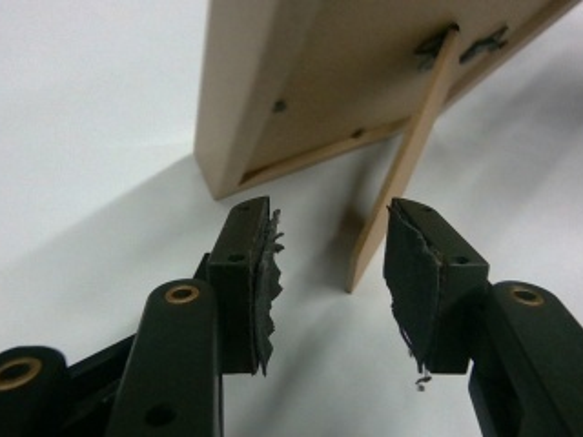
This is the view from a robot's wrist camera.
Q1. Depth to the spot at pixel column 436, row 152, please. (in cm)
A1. 19.2 cm

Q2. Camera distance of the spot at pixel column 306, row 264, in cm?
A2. 14.9 cm

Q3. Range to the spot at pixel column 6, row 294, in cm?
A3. 13.3 cm

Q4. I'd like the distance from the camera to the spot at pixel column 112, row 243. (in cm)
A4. 14.8 cm

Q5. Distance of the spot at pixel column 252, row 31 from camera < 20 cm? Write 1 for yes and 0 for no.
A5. 1

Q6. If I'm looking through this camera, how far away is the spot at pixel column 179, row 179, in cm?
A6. 16.8 cm

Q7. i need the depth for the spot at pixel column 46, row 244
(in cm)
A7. 14.5 cm

